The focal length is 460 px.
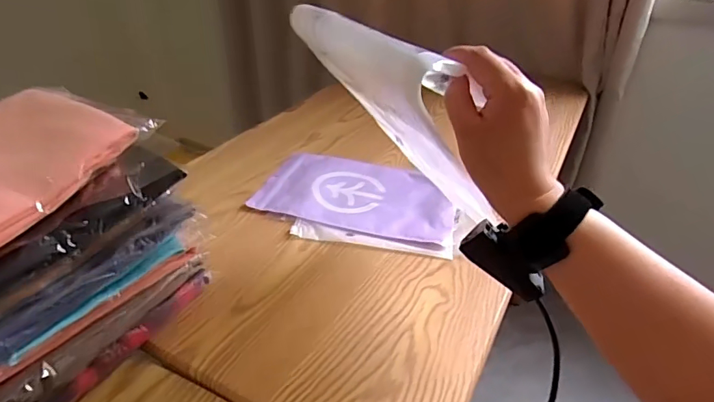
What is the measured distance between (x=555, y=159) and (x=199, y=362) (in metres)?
0.777

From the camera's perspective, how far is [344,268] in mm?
606

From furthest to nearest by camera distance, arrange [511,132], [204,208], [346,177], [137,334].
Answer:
[346,177] → [204,208] → [137,334] → [511,132]

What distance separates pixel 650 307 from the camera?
0.297 m

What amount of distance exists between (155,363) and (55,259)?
0.157m

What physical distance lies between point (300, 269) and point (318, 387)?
0.569 feet

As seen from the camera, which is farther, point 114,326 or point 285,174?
point 285,174

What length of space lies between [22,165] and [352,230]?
1.334 feet

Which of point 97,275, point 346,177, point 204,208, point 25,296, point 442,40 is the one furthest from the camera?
point 442,40

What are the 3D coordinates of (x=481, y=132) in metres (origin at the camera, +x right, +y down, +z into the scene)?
(0.089, -0.049, 0.329)

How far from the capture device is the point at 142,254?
45.4 centimetres

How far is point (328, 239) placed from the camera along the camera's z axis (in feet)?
2.158

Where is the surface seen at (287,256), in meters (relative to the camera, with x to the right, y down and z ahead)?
(-0.095, 0.076, 0.626)

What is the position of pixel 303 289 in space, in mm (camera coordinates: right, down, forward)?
(-67, 111, 573)

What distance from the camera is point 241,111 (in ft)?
5.836

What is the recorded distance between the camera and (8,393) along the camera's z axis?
1.260ft

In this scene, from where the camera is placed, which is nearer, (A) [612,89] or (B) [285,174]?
(B) [285,174]

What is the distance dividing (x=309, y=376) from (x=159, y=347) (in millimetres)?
168

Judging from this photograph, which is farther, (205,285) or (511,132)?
(205,285)

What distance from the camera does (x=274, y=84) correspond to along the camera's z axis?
5.678ft

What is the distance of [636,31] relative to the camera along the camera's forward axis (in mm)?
1091

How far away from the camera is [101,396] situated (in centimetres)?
45.8

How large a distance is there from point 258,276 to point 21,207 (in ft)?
0.919
